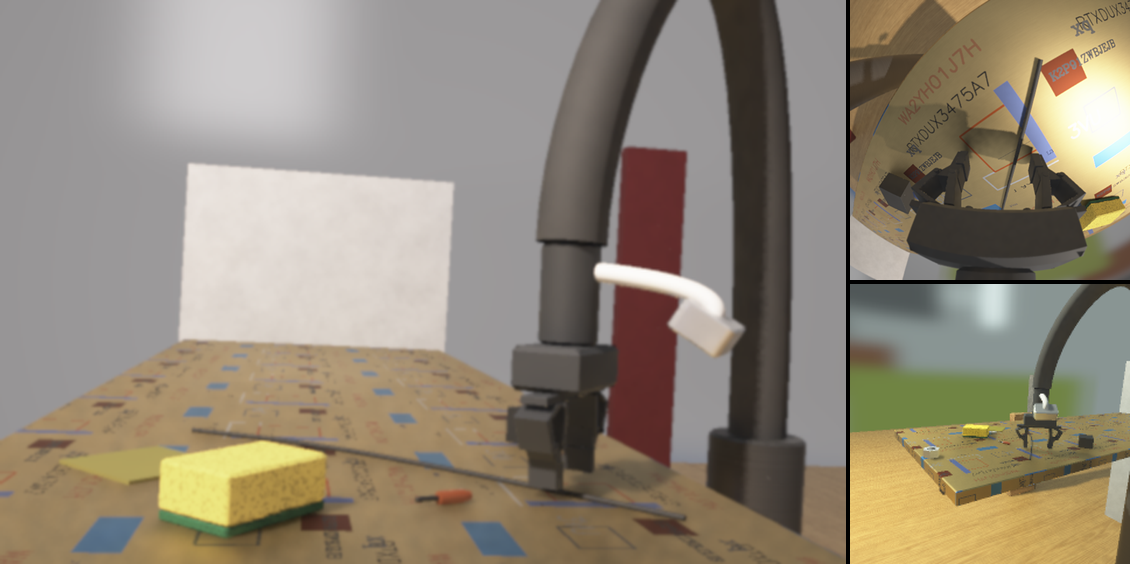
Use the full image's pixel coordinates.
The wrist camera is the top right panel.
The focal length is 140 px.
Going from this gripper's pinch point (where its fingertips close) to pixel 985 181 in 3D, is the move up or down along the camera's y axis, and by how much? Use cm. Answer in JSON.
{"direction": "down", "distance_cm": 3.0}

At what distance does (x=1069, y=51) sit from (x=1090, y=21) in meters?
0.042

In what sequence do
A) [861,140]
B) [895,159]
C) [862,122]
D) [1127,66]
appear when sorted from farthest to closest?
[861,140] > [862,122] > [895,159] > [1127,66]

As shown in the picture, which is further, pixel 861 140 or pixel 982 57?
pixel 861 140

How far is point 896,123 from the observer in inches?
5.47

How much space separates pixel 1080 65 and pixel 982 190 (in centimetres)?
18.6

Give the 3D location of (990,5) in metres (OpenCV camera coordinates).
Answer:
(-0.002, -0.106, 0.075)

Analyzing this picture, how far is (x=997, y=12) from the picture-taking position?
78 millimetres

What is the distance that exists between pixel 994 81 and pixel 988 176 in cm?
11.0

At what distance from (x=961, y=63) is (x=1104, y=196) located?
30.2 centimetres

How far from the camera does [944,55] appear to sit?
3.93 inches

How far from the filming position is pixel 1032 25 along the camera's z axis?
0.266ft

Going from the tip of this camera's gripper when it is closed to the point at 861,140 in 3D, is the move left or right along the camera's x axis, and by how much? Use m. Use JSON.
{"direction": "left", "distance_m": 1.753}

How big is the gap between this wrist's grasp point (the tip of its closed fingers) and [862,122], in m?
1.892

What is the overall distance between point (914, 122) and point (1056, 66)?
14.8 centimetres

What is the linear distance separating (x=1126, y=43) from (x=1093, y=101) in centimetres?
8.0

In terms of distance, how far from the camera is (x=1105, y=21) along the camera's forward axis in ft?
0.206

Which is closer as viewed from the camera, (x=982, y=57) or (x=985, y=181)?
(x=982, y=57)

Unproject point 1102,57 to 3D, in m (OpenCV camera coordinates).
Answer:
(0.102, -0.077, 0.082)

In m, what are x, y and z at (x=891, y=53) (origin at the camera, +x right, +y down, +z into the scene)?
(-0.846, -0.717, 0.818)

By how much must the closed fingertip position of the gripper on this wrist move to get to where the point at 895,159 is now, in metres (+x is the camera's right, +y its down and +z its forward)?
(-0.147, 0.006, 0.029)

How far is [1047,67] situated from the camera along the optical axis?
9.8 centimetres

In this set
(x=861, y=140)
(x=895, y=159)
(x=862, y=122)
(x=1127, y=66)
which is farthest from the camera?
(x=861, y=140)

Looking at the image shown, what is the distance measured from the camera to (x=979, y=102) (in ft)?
0.395

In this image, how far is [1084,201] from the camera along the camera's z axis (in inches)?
7.51

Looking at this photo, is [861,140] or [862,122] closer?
[862,122]

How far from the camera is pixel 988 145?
143 mm
